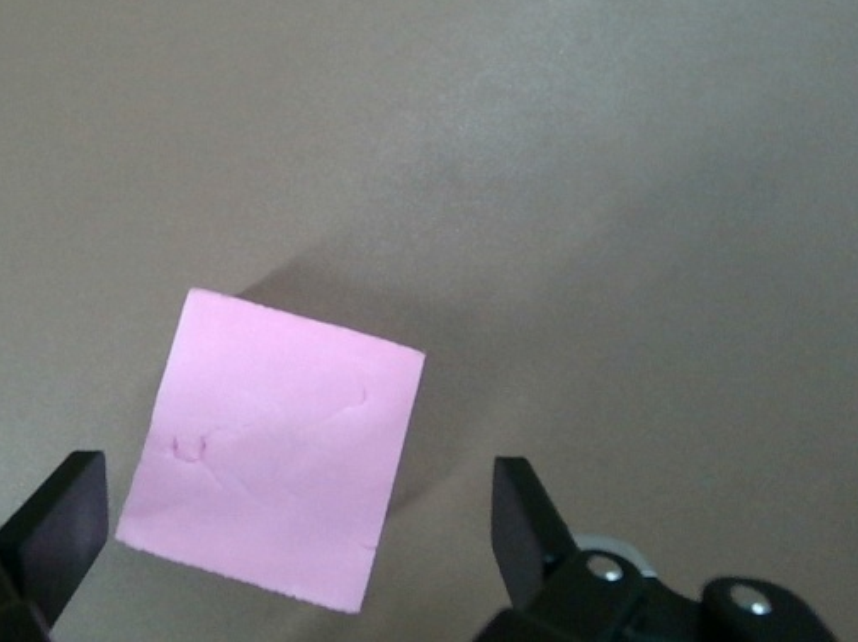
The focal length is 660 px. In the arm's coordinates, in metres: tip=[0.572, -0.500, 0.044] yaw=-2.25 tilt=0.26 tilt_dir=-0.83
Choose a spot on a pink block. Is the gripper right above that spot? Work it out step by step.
Pink block: at (262, 484)
Spot straight below the gripper: (300, 490)
Offset right in the image ≈ -0.009 m
Offset up in the image ≈ 0.004 m
Image right, in the arm's axes = (cos(yaw), sin(yaw)) = (cos(-2.25), sin(-2.25)) = (-0.628, -0.778)
Image up, in the arm's axes = (-sin(yaw), cos(yaw)) = (0.778, -0.628)
Move = offset right × image right + offset up × image up = -0.009 × (-0.628, -0.778) + 0.004 × (0.778, -0.628) = (0.009, 0.004) m
Target = tip + move = (0.572, -0.500) + (0.009, 0.004) = (0.581, -0.496) m
Distance to move = √(0.009² + 0.004²) = 0.010 m
Lined up (within 0.02 m)? 0.010 < 0.02, so yes
